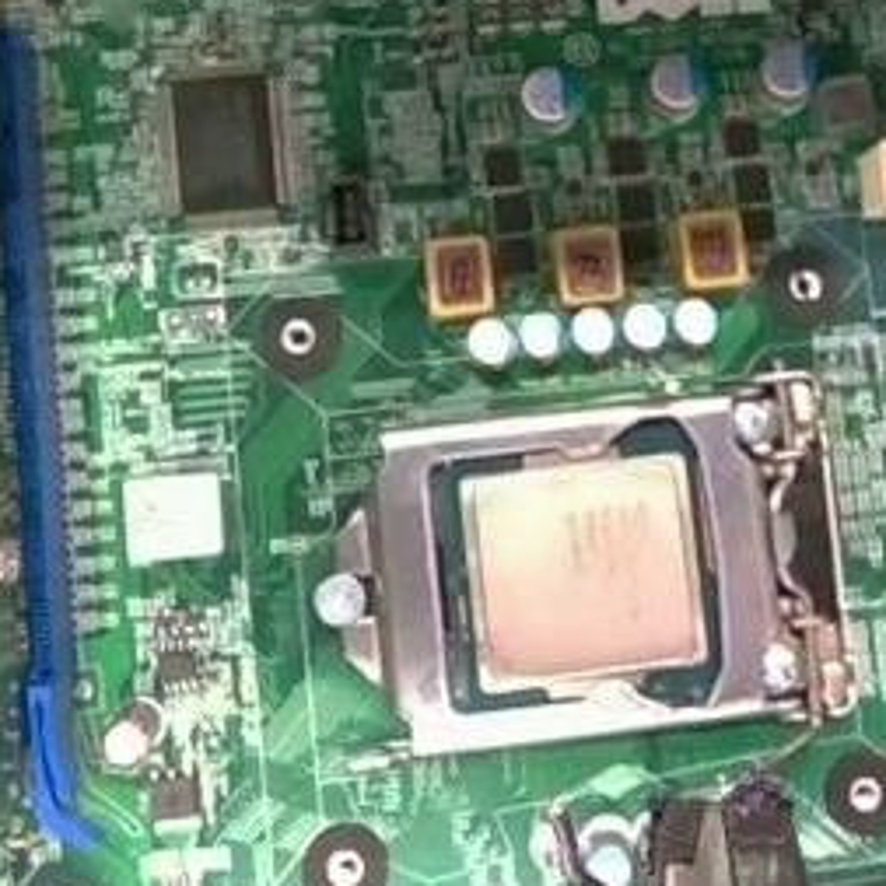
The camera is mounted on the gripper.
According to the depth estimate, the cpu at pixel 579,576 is 20 cm from the camera.
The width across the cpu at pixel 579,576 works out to 3 cm.
